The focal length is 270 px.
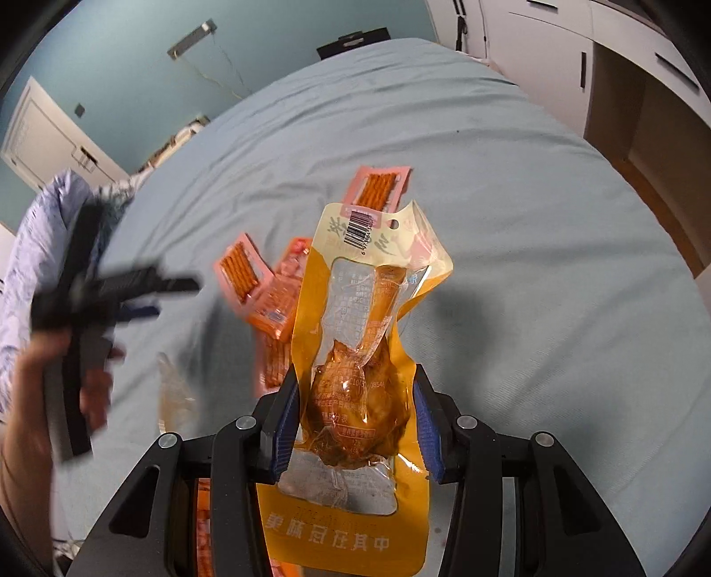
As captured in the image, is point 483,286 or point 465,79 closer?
point 483,286

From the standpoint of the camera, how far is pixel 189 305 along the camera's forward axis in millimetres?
310

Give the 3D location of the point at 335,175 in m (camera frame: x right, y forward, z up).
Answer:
(-0.020, 0.303, 0.153)

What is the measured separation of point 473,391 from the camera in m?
0.168

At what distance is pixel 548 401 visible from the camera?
0.145 m

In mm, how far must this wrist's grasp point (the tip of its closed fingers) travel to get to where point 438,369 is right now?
81

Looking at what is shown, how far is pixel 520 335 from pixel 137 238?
2.470ft

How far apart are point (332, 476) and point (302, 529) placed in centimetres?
2.7

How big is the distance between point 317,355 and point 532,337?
0.504 ft

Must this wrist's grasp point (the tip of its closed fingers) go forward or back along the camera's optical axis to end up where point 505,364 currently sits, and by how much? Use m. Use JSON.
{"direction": "forward", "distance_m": 0.038}

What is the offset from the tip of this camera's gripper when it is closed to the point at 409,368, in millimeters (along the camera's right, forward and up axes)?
(22, -21, 10)

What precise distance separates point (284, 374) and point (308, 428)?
5.08 inches

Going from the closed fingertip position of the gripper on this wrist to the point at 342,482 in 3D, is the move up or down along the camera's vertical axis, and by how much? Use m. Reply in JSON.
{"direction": "down", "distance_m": 0.035}

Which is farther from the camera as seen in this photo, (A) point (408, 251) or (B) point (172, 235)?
(B) point (172, 235)

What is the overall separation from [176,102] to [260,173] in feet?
5.305

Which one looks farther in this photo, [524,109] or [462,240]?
[524,109]

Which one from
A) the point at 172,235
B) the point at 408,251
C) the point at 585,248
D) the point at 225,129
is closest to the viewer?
the point at 408,251

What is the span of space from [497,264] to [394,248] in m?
0.129

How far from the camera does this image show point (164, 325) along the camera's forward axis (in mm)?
316

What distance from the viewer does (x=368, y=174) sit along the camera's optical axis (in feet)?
0.931

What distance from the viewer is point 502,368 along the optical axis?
16.7 centimetres

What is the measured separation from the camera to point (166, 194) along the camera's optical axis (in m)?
0.538

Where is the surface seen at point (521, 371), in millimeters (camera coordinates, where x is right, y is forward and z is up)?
(117, 161, -47)

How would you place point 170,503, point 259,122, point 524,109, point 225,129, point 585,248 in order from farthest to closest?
1. point 225,129
2. point 259,122
3. point 524,109
4. point 585,248
5. point 170,503

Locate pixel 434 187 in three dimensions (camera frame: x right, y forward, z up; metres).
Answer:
(0.081, 0.246, 0.114)

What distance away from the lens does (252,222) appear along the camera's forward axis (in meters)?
0.325

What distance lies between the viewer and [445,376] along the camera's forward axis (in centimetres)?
18.0
